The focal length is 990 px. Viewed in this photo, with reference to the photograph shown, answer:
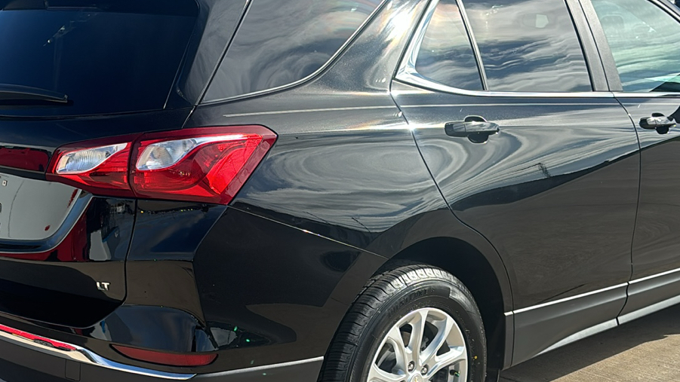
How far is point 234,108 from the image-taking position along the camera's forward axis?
280 centimetres

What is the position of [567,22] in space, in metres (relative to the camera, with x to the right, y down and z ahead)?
(0.89, -0.66, 3.93)

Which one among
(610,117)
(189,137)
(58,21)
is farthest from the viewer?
(610,117)

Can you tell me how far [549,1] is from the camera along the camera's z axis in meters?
3.90

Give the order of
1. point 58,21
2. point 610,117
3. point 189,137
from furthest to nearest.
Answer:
point 610,117
point 58,21
point 189,137

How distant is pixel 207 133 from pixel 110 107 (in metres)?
0.31

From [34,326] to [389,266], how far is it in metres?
1.08

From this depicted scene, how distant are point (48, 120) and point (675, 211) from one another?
263cm

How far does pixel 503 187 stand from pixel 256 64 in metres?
1.01

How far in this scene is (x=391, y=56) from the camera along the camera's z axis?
3227mm

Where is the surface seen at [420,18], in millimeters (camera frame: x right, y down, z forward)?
(268, -577, 3347)

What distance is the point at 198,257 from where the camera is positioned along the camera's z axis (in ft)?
8.68

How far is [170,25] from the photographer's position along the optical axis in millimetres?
2904

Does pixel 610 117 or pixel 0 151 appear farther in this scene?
pixel 610 117

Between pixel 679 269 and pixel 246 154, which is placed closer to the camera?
pixel 246 154

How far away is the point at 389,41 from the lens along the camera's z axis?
3.24 m

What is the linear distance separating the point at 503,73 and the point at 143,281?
1.58 metres

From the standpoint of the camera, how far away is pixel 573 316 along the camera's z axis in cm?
382

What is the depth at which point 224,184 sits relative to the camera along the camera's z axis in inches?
106

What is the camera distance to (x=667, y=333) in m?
4.93

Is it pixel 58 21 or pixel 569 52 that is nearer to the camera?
pixel 58 21

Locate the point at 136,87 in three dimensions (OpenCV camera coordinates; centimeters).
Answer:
(-57, -29, 282)

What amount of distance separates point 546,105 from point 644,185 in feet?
2.15
